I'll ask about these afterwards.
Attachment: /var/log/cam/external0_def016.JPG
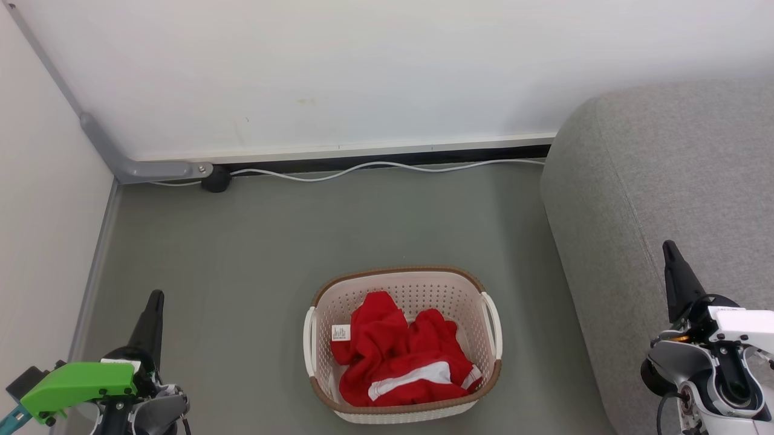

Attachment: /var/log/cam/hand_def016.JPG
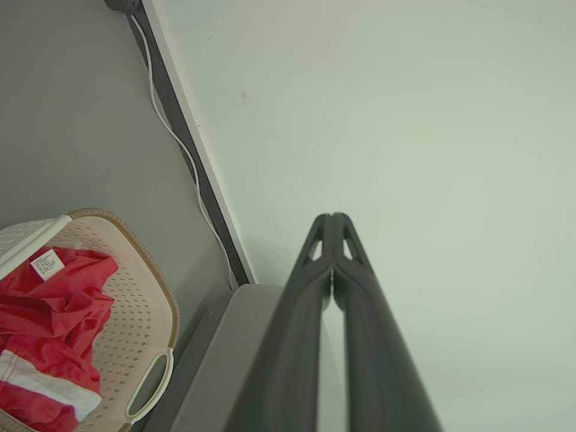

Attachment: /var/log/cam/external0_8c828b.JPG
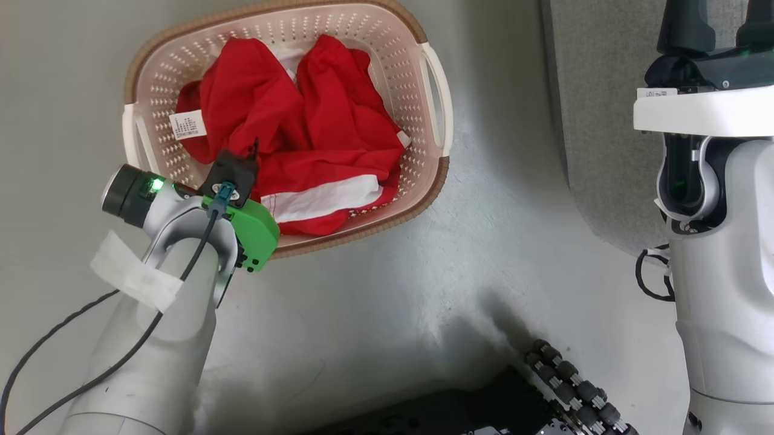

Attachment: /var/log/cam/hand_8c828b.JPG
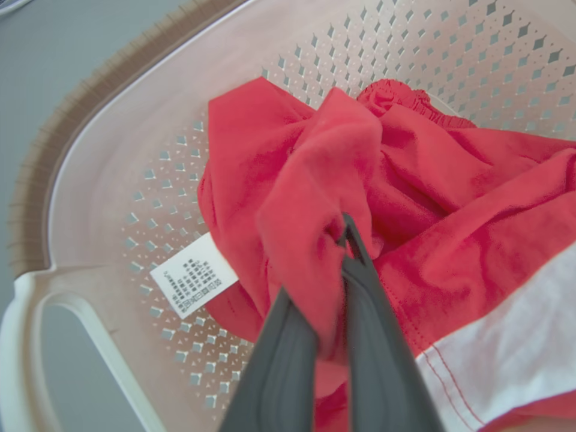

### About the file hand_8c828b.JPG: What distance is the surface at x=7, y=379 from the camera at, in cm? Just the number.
7.1

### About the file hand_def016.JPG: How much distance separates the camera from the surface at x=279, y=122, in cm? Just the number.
60.6

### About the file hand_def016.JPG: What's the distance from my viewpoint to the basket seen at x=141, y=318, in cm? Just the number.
49.2

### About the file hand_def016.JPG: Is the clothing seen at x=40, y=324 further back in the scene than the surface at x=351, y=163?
No.

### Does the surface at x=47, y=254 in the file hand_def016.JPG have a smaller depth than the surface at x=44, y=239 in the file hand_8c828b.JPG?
No.

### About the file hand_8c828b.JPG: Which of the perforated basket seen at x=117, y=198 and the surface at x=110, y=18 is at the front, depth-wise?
perforated basket seen at x=117, y=198

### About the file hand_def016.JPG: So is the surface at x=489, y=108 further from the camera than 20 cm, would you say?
Yes.

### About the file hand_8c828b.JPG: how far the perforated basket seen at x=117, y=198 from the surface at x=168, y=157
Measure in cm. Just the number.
3.3

